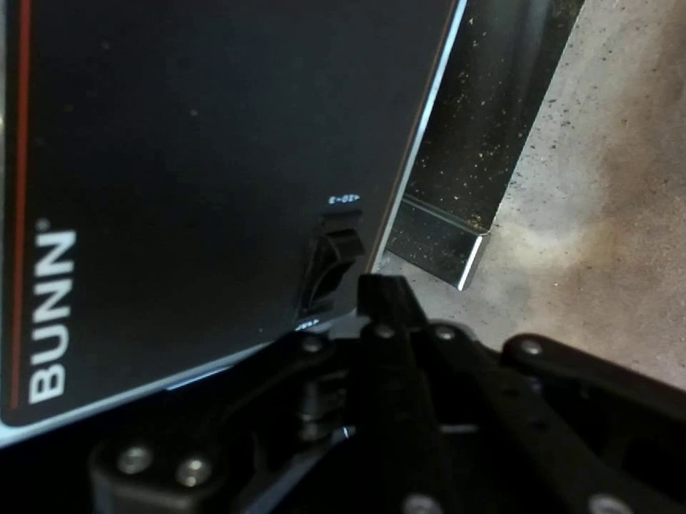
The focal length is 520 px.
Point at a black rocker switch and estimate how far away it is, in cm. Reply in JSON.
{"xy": [340, 248], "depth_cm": 18.3}
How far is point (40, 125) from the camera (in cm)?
10.0
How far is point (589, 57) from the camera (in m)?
0.261
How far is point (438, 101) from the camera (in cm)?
31.8
